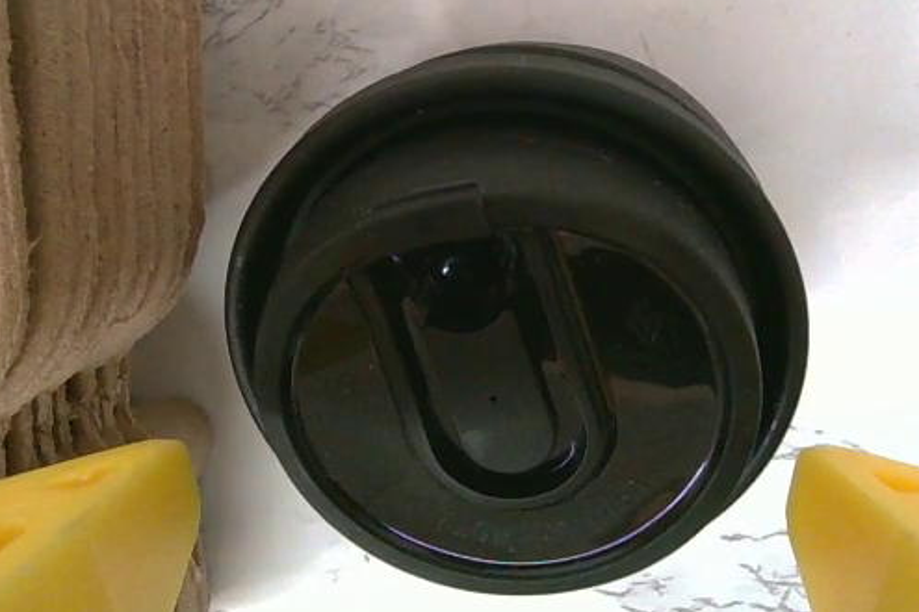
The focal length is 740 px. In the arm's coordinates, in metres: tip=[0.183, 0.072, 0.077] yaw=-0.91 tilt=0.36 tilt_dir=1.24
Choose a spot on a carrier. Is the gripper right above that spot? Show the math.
Carrier: pixel (62, 121)
Where the gripper would land: (510, 431)
Error right in the picture ~ -0.057 m
Error up in the picture ~ 0.044 m
Picture right, in the arm's axes = (cos(yaw), sin(yaw)) = (cos(-0.91), sin(-0.91)) = (0.614, -0.790)
Picture up, in the arm's axes = (-sin(yaw), cos(yaw)) = (0.790, 0.614)
Move = error right * picture right + error up * picture up = -0.057 * (0.614, -0.790) + 0.044 * (0.790, 0.614) = (0.000, 0.072) m
Target = tip + move = (0.183, 0.072) + (0.000, 0.072) = (0.183, 0.144) m
Length of the move = sqrt(0.000**2 + 0.072**2) = 0.072 m
Lined up (within 0.02 m)? 0.072 >= 0.02, so no
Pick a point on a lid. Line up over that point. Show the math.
Lid: pixel (517, 314)
Where the gripper would land: (510, 431)
Error right in the picture ~ 0.001 m
Error up in the picture ~ 0.018 m
Picture right, in the arm's axes = (cos(yaw), sin(yaw)) = (cos(-0.91), sin(-0.91)) = (0.614, -0.790)
Picture up, in the arm's axes = (-sin(yaw), cos(yaw)) = (0.790, 0.614)
Move = error right * picture right + error up * picture up = 0.001 * (0.614, -0.790) + 0.018 * (0.790, 0.614) = (0.015, 0.010) m
Target = tip + move = (0.183, 0.072) + (0.015, 0.010) = (0.198, 0.082) m
Length of the move = sqrt(0.015**2 + 0.010**2) = 0.018 m
Lined up before the move (within 0.02 m)? 0.018 < 0.02, so yes
